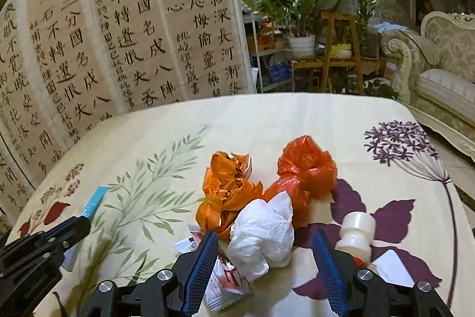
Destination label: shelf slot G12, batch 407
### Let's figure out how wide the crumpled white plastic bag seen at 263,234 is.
4.4 centimetres.

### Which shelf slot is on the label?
The label gives shelf slot G12.

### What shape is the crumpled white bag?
It is a rough, rounded lump.

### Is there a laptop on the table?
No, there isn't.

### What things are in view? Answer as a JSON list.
["orange plastic bag", "red plastic bag", "white plastic bag", "red-and-white packet", "white bottle", "white card", "floral tablecloth", "cloth with Chinese writing", "potted plants", "sofa"]

